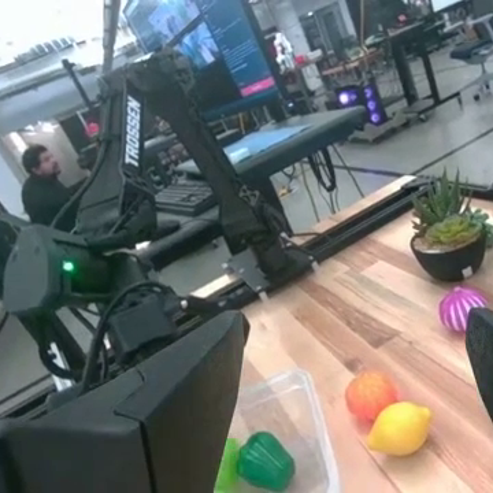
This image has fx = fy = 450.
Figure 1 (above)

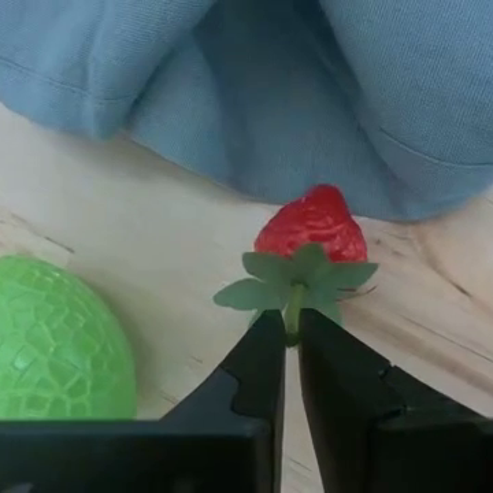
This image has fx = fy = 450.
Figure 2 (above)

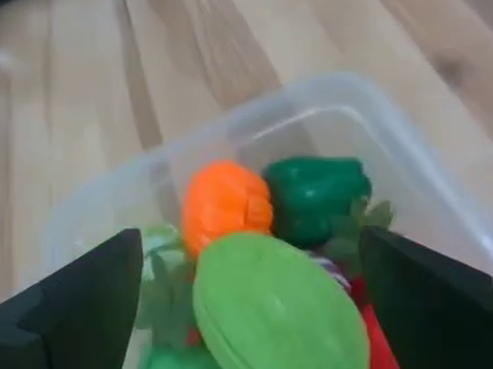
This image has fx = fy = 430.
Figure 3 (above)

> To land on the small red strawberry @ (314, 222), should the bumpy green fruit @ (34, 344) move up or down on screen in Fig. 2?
Up.
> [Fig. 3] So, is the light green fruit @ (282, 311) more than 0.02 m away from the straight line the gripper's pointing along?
Yes.
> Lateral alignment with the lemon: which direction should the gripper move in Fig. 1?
Right.
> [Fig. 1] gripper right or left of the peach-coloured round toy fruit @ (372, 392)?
Left.
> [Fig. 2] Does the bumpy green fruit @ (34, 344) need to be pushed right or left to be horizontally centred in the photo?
Right.
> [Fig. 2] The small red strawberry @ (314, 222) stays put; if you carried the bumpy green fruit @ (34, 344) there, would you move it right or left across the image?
Right.
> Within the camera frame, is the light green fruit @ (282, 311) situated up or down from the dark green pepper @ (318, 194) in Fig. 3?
Down.
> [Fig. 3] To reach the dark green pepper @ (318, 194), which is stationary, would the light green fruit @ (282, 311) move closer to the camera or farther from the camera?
Farther.
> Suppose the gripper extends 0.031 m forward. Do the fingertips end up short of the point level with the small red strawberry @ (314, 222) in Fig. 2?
No.
